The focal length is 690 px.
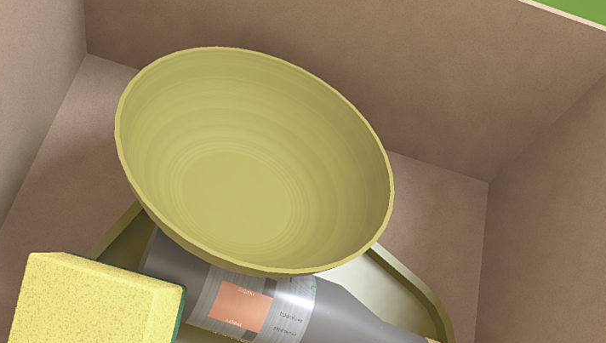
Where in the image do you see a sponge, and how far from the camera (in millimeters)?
(96, 317), 394 millimeters

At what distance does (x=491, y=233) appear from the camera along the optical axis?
0.612m

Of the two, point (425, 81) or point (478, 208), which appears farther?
point (478, 208)

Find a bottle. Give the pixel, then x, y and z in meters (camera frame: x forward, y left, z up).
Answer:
(290, 315), at (0.457, 0.008, -0.096)

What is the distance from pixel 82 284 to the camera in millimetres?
399

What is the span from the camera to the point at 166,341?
0.410 meters

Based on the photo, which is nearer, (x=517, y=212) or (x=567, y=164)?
(x=567, y=164)

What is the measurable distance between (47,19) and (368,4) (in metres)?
0.227

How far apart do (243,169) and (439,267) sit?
20.6cm

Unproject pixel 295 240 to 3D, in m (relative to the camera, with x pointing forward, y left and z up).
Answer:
(0.483, 0.005, -0.048)

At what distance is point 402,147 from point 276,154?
0.514ft

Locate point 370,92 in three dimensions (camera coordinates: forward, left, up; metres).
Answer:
(0.577, -0.057, 0.066)

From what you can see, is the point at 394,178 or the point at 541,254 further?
the point at 394,178

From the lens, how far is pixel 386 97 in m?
0.578

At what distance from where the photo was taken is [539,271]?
0.505 metres

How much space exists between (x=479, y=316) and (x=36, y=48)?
0.409 m

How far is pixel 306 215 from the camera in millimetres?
501

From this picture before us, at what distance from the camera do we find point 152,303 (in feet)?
1.267

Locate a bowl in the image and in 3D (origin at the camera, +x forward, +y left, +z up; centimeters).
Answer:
[253,162], at (51.8, 3.8, 0.6)

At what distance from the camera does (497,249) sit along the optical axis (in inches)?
23.17
